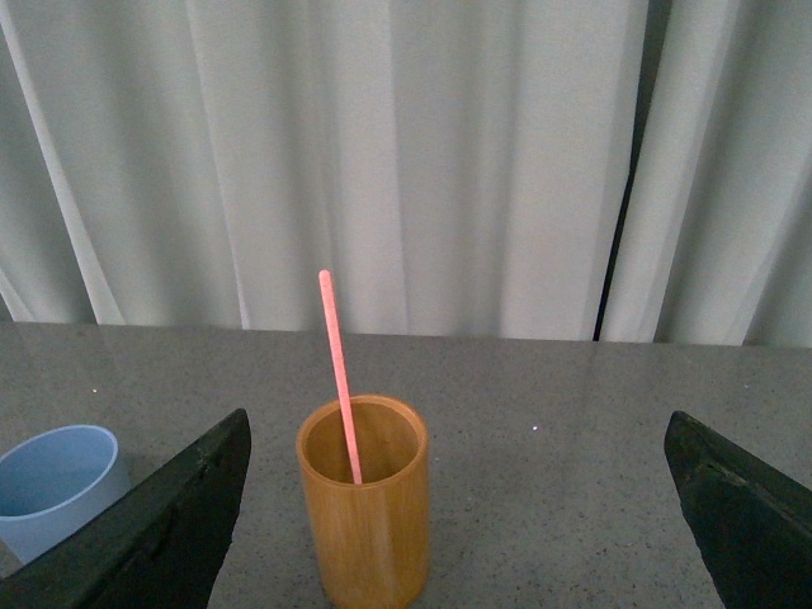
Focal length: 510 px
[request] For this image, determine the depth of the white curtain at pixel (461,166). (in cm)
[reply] 55.1
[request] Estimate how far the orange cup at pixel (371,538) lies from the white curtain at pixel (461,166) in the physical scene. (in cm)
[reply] 39.5
